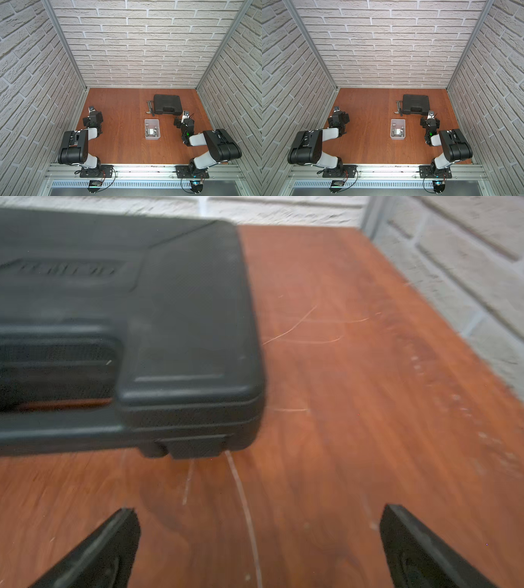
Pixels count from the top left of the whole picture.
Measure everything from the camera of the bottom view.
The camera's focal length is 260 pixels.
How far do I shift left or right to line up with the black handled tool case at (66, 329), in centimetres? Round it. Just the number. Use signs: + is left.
10
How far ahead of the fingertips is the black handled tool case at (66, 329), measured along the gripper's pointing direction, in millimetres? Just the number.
64
